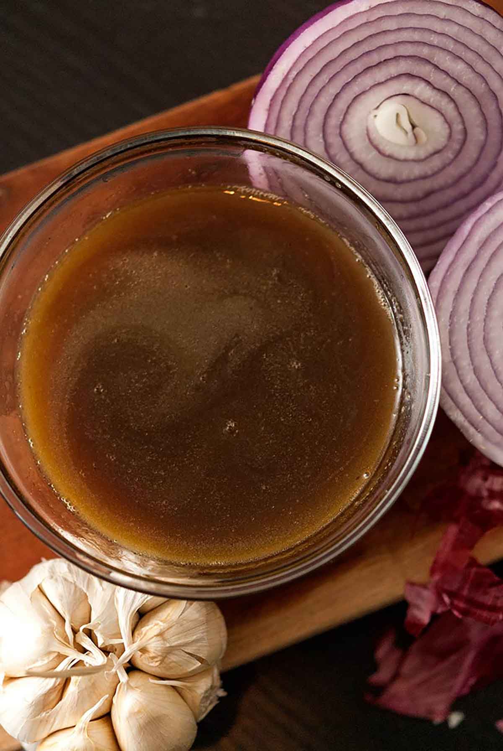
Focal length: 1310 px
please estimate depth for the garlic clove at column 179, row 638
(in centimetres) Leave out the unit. 33.1
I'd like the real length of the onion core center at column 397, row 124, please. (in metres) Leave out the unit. 0.015
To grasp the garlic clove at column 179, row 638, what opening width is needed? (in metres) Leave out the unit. 0.019
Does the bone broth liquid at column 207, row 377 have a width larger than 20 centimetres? Nope.
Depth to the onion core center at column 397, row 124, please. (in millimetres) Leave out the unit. 338
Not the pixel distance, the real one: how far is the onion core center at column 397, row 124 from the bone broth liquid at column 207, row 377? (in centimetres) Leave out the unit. 8.5
